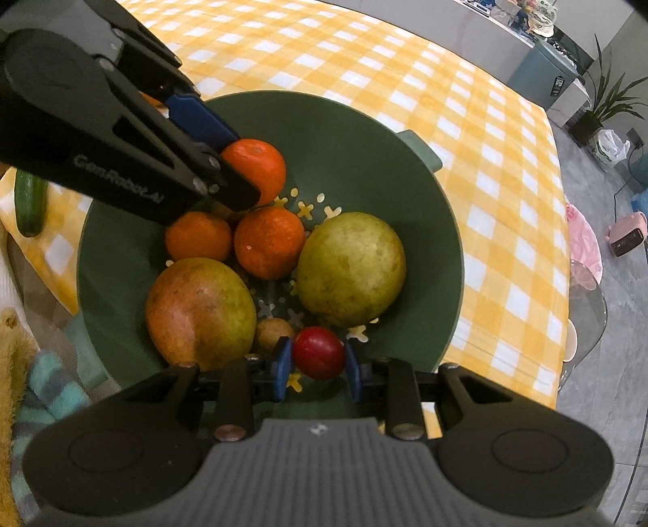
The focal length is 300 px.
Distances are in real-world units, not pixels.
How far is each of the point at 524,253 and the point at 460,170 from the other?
10.8 centimetres

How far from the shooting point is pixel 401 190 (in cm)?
17.8

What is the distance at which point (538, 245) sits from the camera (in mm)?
265

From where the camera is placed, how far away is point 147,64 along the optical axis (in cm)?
10.1

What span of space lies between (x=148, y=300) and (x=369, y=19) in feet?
1.79

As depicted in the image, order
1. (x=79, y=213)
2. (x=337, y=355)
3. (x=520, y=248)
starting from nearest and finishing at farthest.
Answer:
(x=337, y=355)
(x=79, y=213)
(x=520, y=248)

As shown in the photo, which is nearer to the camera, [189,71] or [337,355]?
[337,355]

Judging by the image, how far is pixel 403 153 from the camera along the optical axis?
0.552ft

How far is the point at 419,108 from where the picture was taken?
0.30 metres

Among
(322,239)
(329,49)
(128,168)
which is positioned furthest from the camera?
(329,49)

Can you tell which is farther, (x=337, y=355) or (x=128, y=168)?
(x=337, y=355)

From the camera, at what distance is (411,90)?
1.036 ft

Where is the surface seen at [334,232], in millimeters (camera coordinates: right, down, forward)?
(8, -22, 165)

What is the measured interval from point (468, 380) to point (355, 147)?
0.514ft

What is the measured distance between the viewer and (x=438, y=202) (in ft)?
0.52

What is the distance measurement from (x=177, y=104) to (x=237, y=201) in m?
0.06

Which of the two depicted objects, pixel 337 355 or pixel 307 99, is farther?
pixel 307 99

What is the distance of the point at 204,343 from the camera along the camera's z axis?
0.443 feet

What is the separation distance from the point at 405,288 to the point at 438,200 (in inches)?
2.15

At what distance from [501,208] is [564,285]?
116 millimetres

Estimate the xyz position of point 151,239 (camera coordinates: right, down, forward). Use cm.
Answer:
(-10.8, -2.1, 17.4)

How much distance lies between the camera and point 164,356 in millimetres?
136

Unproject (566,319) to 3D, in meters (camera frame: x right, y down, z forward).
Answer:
(0.263, 0.051, 0.242)
